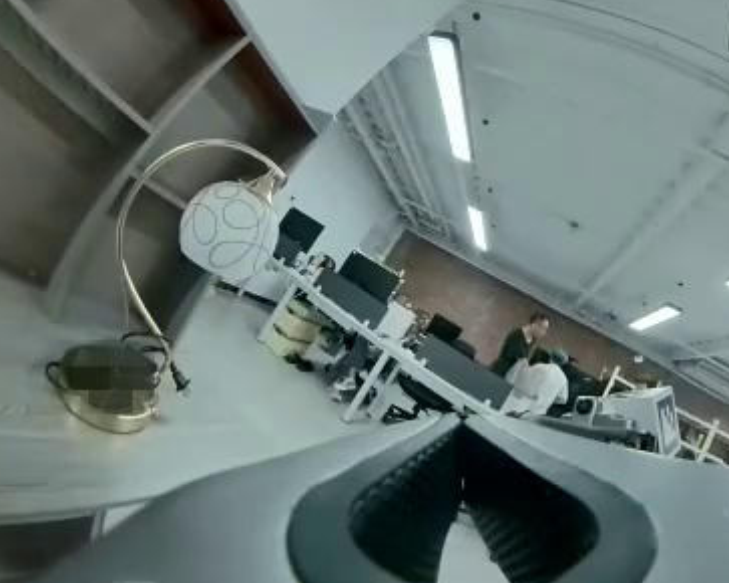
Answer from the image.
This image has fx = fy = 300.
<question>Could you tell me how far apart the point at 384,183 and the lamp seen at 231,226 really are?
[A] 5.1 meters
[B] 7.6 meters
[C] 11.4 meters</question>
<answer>A</answer>
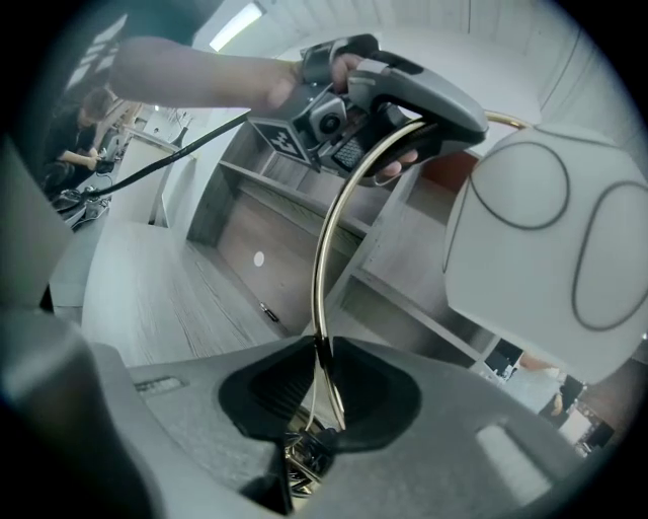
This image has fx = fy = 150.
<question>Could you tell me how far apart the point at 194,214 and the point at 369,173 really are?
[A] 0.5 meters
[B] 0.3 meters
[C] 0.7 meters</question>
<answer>C</answer>
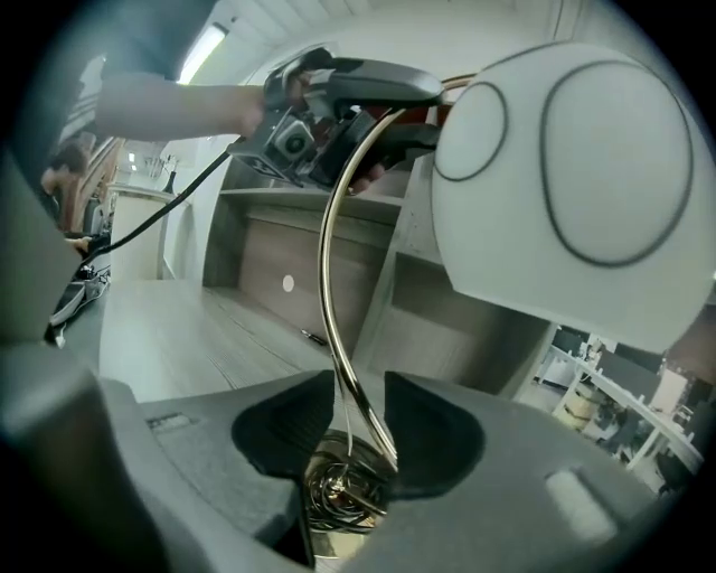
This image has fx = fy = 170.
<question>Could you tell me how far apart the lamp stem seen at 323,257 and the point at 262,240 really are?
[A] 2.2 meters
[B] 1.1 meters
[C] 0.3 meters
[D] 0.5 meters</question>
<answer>D</answer>
